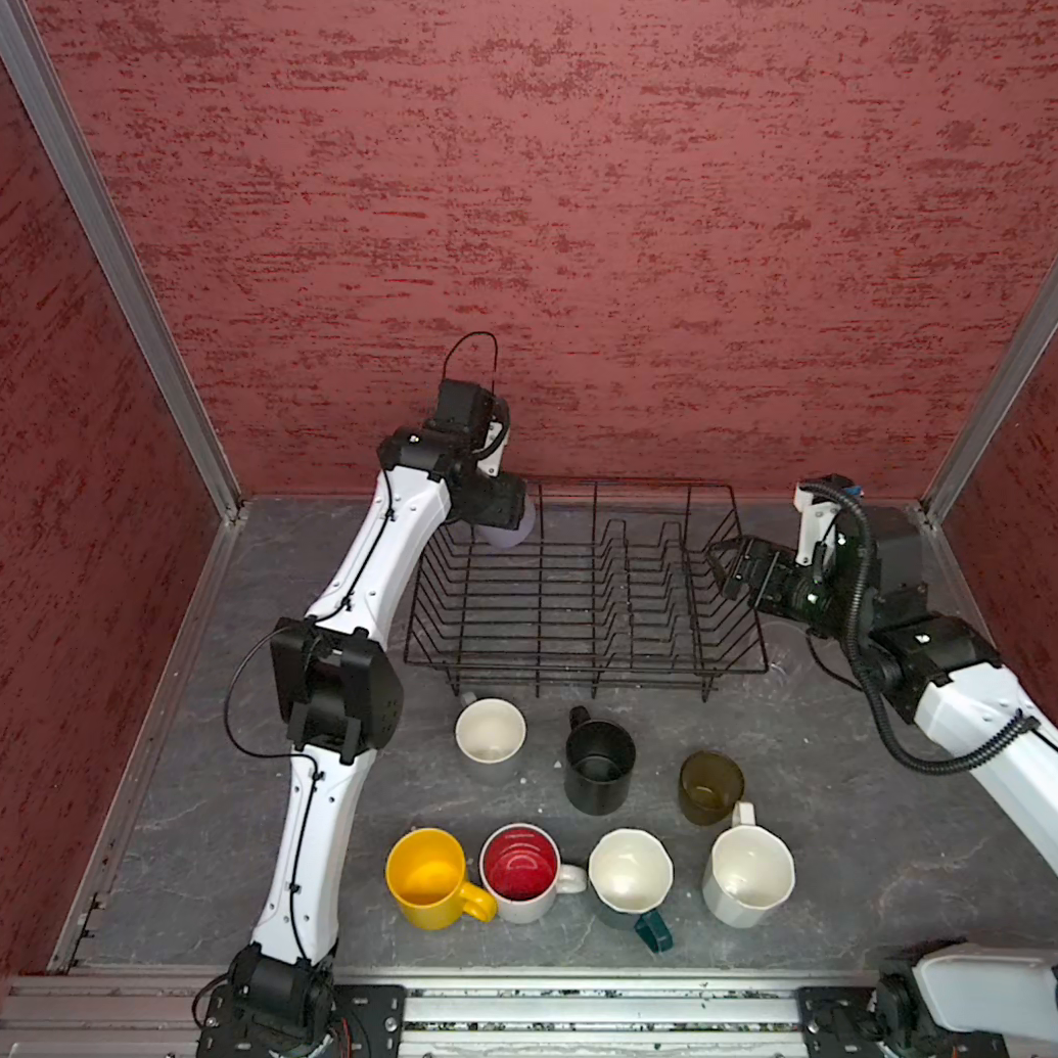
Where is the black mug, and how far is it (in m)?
(599, 755), 0.913 m
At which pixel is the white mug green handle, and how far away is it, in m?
(632, 870), 0.825 m
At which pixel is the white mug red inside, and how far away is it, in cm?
(522, 867), 85.6 cm
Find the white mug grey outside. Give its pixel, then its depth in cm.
(487, 729), 90.9 cm
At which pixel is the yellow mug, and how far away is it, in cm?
(426, 869), 84.0 cm
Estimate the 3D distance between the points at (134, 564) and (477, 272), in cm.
60.3
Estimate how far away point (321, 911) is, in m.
0.661
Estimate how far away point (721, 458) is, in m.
1.202
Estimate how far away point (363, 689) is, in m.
0.612
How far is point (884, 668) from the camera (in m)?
0.571
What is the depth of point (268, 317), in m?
1.014
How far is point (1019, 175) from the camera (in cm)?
87.4
